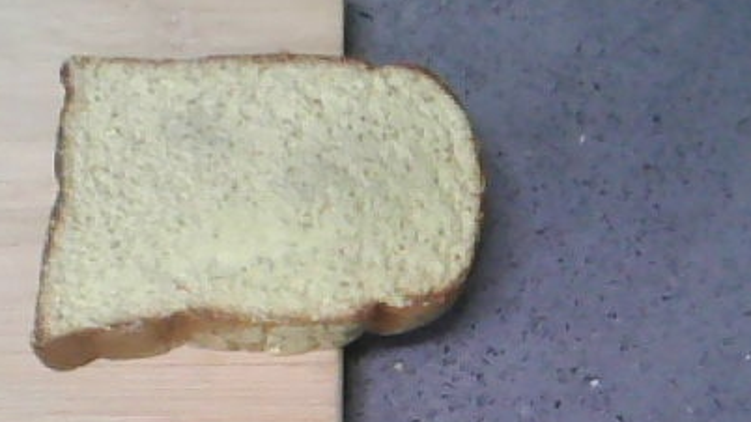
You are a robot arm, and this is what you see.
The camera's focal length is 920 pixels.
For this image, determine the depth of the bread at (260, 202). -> 30.2 centimetres.
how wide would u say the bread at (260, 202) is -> 13.9 centimetres.
